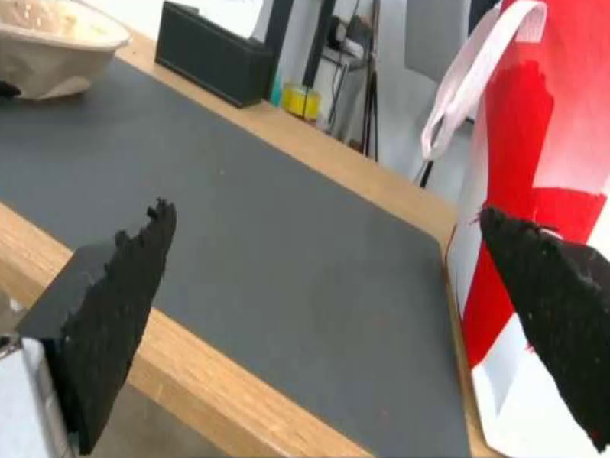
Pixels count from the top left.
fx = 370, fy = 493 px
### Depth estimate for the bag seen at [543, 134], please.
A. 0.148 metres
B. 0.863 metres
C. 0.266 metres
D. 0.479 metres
C.

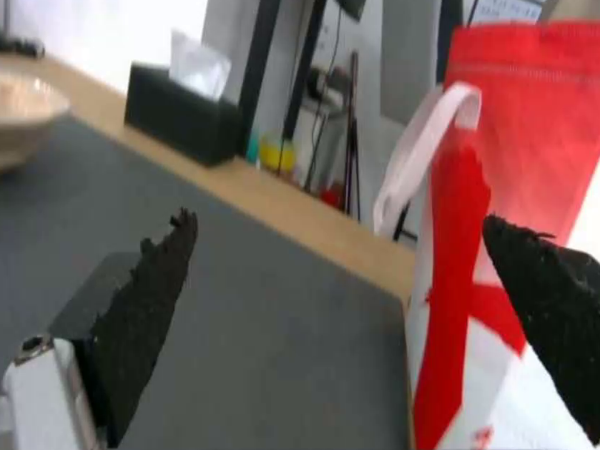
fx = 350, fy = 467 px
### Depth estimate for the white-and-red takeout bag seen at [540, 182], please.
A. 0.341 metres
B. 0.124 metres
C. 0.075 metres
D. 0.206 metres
D.

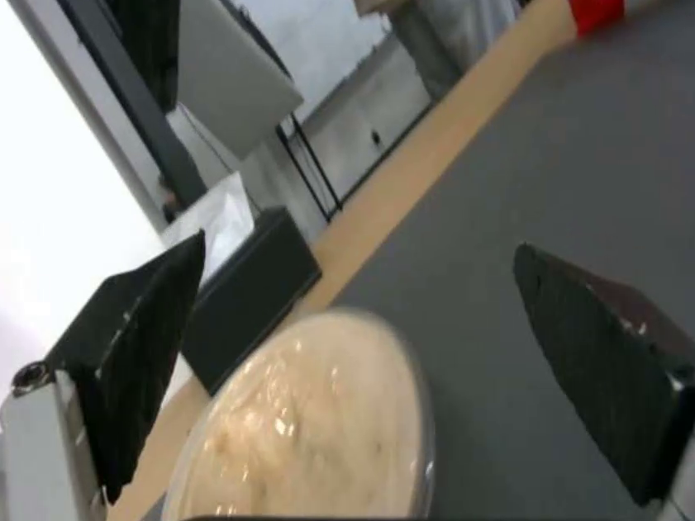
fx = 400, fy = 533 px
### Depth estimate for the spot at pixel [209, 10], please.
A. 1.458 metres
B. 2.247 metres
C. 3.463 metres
A.

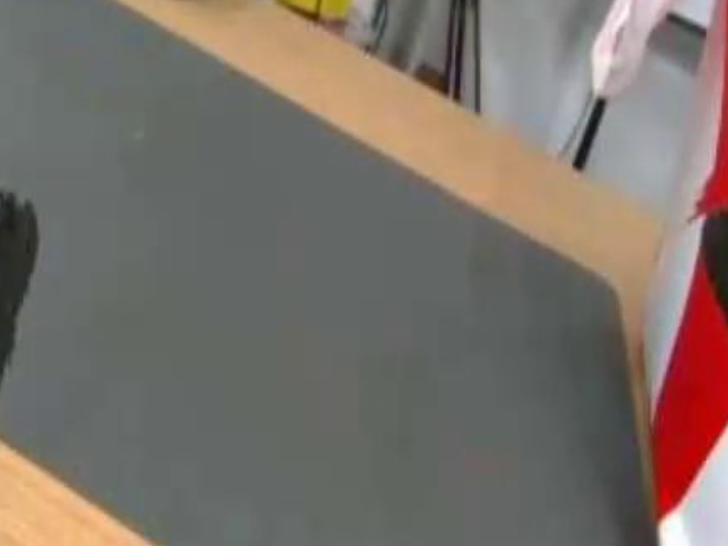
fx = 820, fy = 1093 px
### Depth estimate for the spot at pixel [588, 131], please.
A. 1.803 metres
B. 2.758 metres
B.

